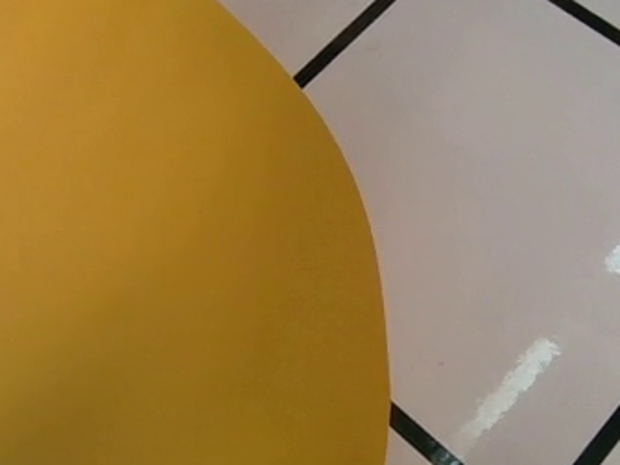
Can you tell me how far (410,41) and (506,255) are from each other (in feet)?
0.19

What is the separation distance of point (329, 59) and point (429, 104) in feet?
0.09

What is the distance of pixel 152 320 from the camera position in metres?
0.14

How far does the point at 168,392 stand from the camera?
0.14 metres

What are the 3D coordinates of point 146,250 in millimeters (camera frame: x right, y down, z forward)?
(-31, 4, 145)

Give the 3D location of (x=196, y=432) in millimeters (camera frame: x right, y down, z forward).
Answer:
(-21, 37, 135)

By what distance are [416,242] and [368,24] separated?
0.187 ft

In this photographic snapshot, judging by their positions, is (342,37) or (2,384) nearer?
(2,384)

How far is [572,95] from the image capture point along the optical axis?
0.531ft

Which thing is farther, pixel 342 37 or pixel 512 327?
pixel 342 37

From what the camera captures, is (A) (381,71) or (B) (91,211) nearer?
(B) (91,211)

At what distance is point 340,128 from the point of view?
166 millimetres

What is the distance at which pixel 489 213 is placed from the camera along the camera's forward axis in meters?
0.15

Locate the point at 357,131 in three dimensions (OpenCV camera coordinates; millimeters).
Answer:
(11, -22, 165)

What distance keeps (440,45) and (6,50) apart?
9.6cm

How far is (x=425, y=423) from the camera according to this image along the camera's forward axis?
0.14 m

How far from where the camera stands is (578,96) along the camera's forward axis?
161 mm

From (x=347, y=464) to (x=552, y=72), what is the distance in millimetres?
99

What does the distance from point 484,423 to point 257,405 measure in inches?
1.71

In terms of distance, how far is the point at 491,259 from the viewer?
0.490 feet

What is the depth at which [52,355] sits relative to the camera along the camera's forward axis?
146mm
